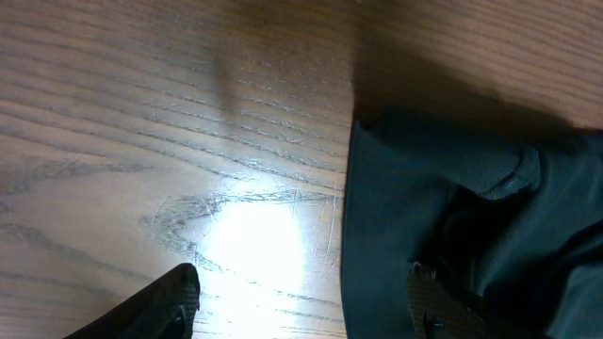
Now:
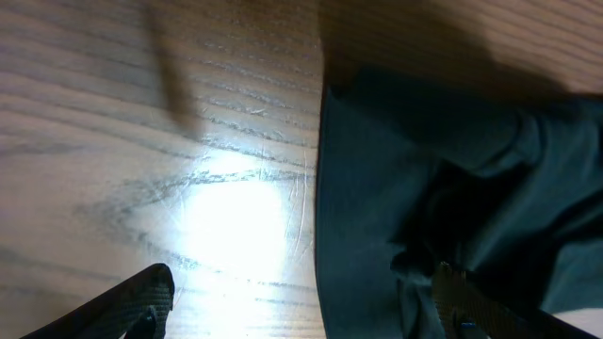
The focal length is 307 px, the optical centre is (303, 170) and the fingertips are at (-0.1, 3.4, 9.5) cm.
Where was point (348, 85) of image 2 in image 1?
[374, 120]
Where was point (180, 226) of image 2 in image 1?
[223, 238]
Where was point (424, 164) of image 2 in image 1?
[440, 189]
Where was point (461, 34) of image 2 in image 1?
[471, 78]
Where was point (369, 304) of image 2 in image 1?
[391, 321]
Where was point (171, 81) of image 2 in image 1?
[228, 115]
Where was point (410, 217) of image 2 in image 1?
[428, 237]
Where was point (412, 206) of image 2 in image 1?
[430, 227]
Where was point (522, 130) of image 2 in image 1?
[524, 159]
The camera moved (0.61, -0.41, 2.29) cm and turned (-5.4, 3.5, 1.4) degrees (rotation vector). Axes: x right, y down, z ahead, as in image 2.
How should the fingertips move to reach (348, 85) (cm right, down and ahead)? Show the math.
In image 1: (374, 120)
Lens distortion: small
Without the rotation = (374, 120) rotated by (5.4, -3.5, -1.4) degrees = (354, 89)
Shift in x = 354 - 348 = 6 px, too small to triangulate
Depth by eye ≈ 13.7 cm
Right of the camera = (x - centre x) × depth / focal length = (348 - 303) × 13.7 / 307 = 2.0 cm
Down from the camera = (y - centre y) × depth / focal length = (85 - 170) × 13.7 / 307 = -3.8 cm
Offset = (right, down, depth) - fingertips = (2.0, -3.8, 13.7) - (-0.1, 3.4, 9.5) = (2.1, -7.2, 4.2) cm
Would the fingertips close on that exact spot? no
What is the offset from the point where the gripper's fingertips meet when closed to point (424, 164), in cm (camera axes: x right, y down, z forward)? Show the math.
In image 1: (440, 189)
Lens distortion: small
Without the rotation = (440, 189) rotated by (5.4, -3.5, -1.4) degrees = (418, 157)
Shift in y = 157 - 164 = -7 px, too small to triangulate
Depth by eye ≈ 15.2 cm
Right of the camera = (x - centre x) × depth / focal length = (424 - 303) × 15.2 / 307 = 6.0 cm
Down from the camera = (y - centre y) × depth / focal length = (164 - 170) × 15.2 / 307 = -0.3 cm
Offset = (right, down, depth) - fingertips = (6.0, -0.3, 15.2) - (-0.1, 3.4, 9.5) = (6.1, -3.7, 5.7) cm
Would the fingertips close on that exact spot? no
